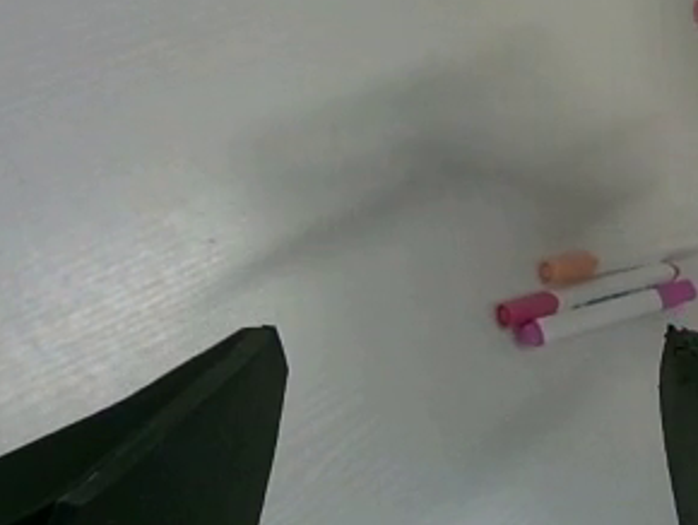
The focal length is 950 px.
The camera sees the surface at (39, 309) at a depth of 349 mm.
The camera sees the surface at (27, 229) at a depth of 352 mm.
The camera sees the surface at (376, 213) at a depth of 421 mm.
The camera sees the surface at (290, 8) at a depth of 420 mm.
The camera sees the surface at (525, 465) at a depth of 433 mm.
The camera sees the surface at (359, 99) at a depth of 428 mm.
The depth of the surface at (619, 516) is 453 mm.
